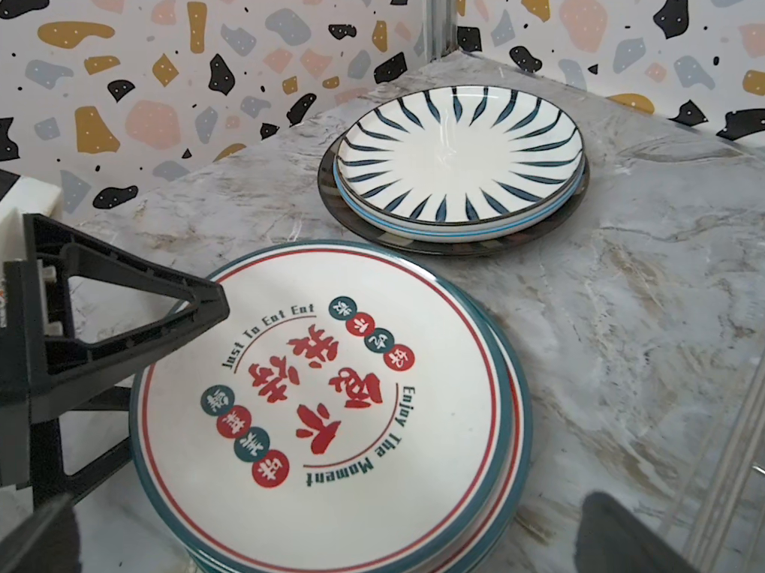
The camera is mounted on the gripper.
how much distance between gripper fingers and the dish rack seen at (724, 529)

23.9 cm

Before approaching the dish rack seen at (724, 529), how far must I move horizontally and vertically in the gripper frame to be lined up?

18.3 cm right and 12.9 cm down

